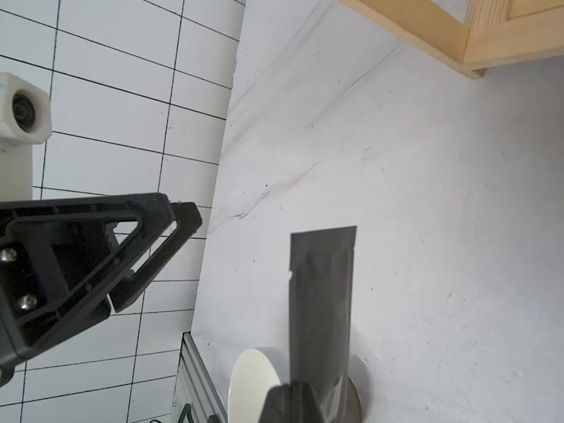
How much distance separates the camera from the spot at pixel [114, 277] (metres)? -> 0.145 metres
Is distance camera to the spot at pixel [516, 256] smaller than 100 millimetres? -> no
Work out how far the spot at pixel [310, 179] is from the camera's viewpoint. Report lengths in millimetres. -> 357 millimetres
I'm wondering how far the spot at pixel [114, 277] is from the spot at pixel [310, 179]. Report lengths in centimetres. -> 24.4 centimetres
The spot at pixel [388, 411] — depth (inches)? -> 9.4 inches
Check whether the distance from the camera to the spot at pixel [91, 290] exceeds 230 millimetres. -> no
